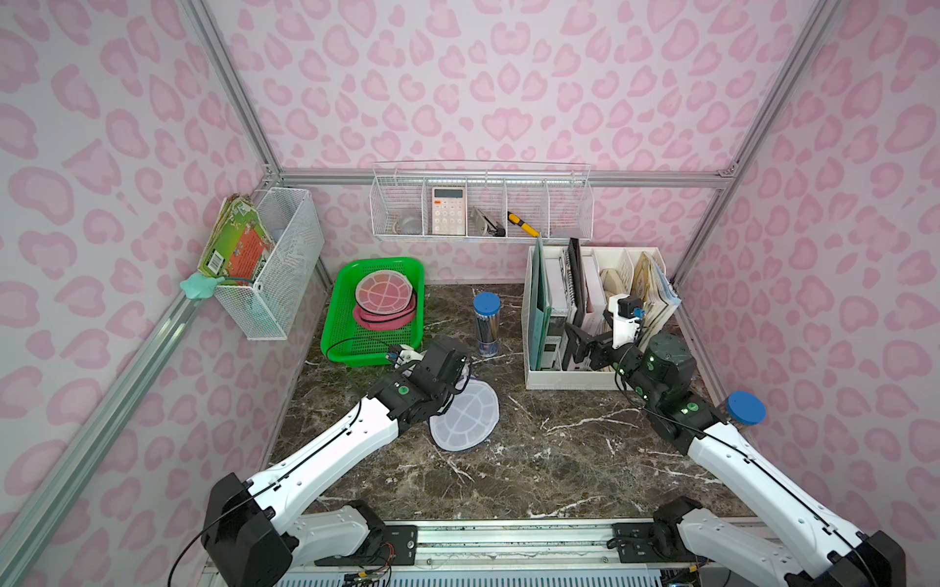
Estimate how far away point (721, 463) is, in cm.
49.5
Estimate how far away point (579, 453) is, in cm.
87.1
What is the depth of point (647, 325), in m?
0.870
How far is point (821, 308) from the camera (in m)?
0.758
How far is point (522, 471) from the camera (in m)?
0.847
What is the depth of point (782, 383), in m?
0.855
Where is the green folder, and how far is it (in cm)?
(540, 311), 74.8 cm
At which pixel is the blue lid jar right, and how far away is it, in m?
(742, 407), 0.728 m
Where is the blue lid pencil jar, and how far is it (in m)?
(486, 305), 0.902 m
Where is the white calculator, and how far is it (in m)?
(448, 205), 0.961 m
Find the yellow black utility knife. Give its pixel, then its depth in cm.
(511, 217), 100.6 cm
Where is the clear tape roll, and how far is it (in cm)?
(411, 224), 95.1 cm
